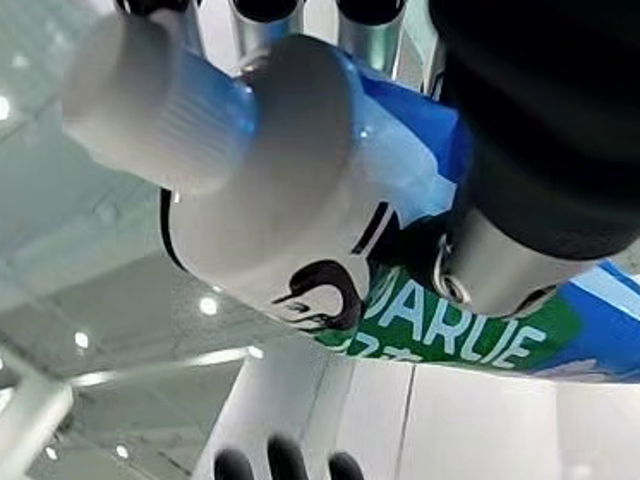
For this image, determine the depth of point (304, 228). (in metres) Roughly is fine. 0.11 m
Quick one: point (558, 300) or point (431, 158), which is farther out from the camera? point (558, 300)
Depth-wise, point (483, 333) or point (620, 366): which comes first? point (483, 333)
Quick one: point (186, 192) or point (594, 216), which is farther out from the camera? point (186, 192)
what is distance between point (558, 300) and point (594, 216)
(in metres) Roughly is fine. 0.10 m
How far is point (483, 333) located from point (186, 192) (metres)? Roughly is fine. 0.09 m
